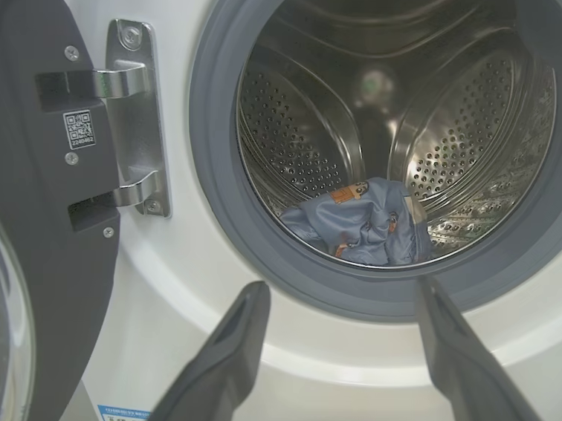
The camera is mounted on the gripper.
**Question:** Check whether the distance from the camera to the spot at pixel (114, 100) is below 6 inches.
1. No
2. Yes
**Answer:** 1.

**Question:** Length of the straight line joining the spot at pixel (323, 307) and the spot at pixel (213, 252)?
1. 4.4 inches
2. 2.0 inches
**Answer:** 1.

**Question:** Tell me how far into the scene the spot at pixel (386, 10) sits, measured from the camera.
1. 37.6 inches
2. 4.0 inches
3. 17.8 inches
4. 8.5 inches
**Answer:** 3.

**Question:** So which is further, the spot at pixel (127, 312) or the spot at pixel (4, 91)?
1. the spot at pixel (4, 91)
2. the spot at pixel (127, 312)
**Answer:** 2.

